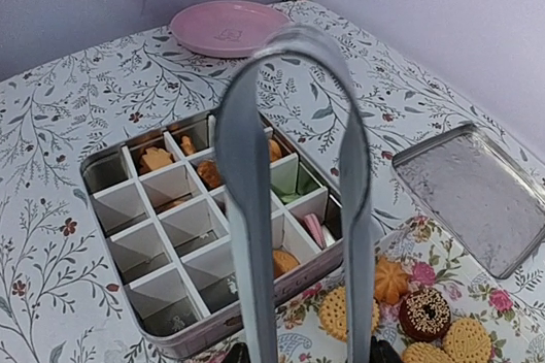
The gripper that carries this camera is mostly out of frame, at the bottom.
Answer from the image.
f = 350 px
TCP-closest the metal tray seen at [464, 178] or the round golden cookie seen at [466, 341]: The round golden cookie.
